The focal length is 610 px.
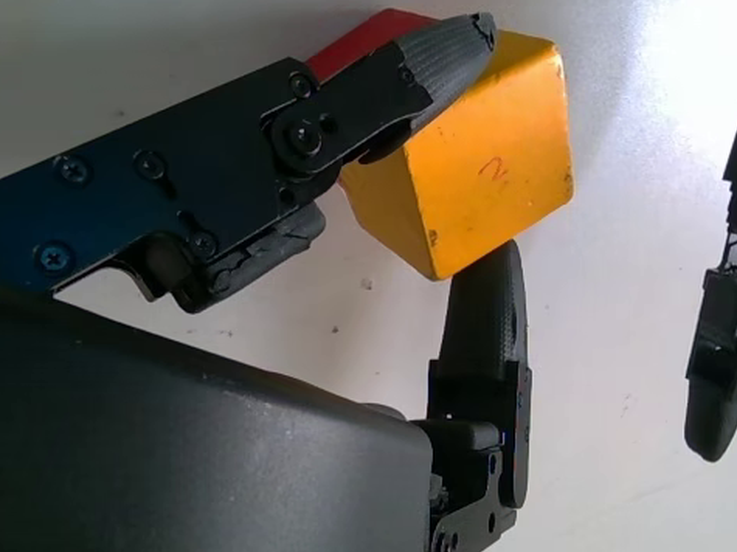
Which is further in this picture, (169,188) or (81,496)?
(169,188)

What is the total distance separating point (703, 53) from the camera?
27.4cm

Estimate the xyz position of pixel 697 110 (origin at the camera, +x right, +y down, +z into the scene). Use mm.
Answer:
(157, -79, 287)

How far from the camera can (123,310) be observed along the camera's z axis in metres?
0.235

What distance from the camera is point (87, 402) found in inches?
2.20

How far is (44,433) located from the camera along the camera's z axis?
0.175ft

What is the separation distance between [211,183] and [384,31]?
0.447 ft

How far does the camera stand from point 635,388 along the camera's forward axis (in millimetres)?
361

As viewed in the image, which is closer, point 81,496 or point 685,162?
point 81,496

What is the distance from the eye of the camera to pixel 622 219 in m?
0.302

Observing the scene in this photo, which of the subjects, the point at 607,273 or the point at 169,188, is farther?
the point at 607,273

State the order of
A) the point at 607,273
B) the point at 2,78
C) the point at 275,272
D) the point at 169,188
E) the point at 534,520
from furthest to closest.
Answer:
1. the point at 534,520
2. the point at 607,273
3. the point at 275,272
4. the point at 2,78
5. the point at 169,188

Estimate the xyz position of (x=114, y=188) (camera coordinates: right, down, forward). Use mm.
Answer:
(-32, -11, 77)

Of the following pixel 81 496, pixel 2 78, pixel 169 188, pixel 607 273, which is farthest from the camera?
pixel 607 273

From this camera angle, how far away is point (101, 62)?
7.73 inches

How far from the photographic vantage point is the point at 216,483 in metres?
0.064

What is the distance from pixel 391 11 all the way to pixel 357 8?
1.4 cm

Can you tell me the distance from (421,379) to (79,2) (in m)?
0.219

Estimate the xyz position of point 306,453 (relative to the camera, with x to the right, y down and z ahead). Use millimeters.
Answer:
(-7, 21, 74)

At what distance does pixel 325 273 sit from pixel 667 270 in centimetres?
19.2

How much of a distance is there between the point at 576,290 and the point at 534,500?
0.491 ft

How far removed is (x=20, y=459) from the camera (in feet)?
0.171
